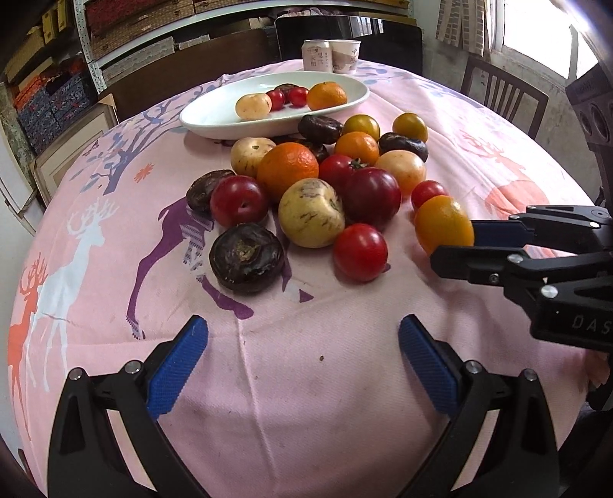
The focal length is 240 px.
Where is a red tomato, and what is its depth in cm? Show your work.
Position in the image: (360, 248)
Edges: (341, 233), (381, 273)
Size in the image = √((381 − 341)² + (273 − 233)²) = 57 px
Actual size ≈ 3.0 cm
Distance = focal length × actual size / size in the image = 240 × 3.0 / 57 = 12.6 cm
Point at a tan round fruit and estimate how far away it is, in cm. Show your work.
Position in the image: (311, 218)
Edges: (301, 180), (319, 247)
Size in the image = √((319 − 301)² + (247 − 180)²) = 69 px
Actual size ≈ 3.9 cm
Distance = focal length × actual size / size in the image = 240 × 3.9 / 69 = 13.6 cm
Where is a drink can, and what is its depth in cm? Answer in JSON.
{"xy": [316, 51], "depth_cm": 35.4}
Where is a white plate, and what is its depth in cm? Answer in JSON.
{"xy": [209, 116], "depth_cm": 27.8}
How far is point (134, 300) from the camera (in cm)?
13.3
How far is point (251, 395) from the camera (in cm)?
9.8
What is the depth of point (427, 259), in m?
0.134
